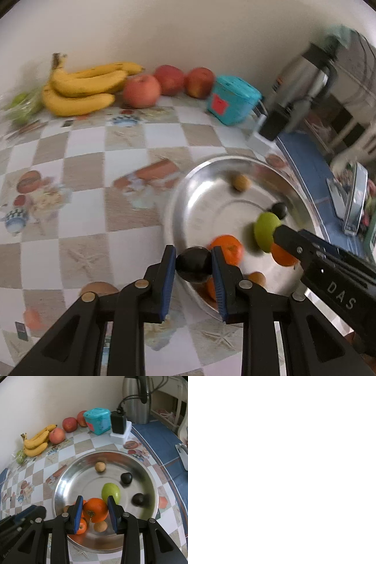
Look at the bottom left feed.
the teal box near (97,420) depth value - 252 millimetres
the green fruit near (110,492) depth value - 165 millimetres
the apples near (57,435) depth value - 308 millimetres
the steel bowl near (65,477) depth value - 220 millimetres
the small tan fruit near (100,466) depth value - 217 millimetres
